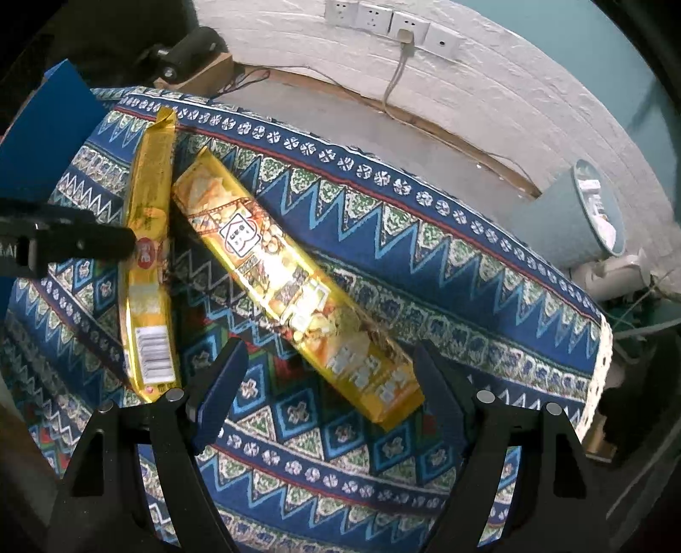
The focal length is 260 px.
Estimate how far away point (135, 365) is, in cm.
11.3
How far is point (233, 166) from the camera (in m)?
0.17
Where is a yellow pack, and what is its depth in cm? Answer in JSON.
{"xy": [315, 315], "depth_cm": 13.6}
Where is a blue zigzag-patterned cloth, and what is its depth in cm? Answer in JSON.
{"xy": [296, 471], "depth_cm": 14.3}
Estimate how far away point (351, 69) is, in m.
0.57
